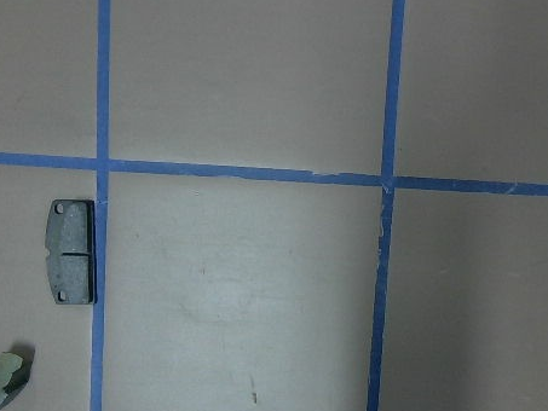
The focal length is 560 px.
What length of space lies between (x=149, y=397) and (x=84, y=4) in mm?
335

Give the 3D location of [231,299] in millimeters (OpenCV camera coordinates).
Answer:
(-36, 80, 482)

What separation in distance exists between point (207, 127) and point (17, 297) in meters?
0.221

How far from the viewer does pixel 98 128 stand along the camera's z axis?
1.587 ft

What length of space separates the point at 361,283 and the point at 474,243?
102 mm

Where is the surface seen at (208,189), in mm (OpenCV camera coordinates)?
(-55, -14, 478)

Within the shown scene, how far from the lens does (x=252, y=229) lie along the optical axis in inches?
18.78

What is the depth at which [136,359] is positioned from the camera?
49.3 centimetres

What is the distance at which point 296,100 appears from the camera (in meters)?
0.467

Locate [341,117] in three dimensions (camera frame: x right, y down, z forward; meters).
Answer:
(0.056, -0.073, 0.465)

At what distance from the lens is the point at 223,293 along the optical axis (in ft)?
1.583

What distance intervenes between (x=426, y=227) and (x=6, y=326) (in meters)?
0.371

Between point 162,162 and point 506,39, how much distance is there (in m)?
0.300

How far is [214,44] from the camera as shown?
47.1 centimetres

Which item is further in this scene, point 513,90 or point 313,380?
point 313,380

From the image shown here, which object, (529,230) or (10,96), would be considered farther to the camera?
(10,96)

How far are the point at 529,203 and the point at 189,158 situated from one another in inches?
11.29

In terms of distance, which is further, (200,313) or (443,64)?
(200,313)

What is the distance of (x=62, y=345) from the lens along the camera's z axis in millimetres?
498

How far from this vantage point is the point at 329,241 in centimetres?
47.2

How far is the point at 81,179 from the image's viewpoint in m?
0.488
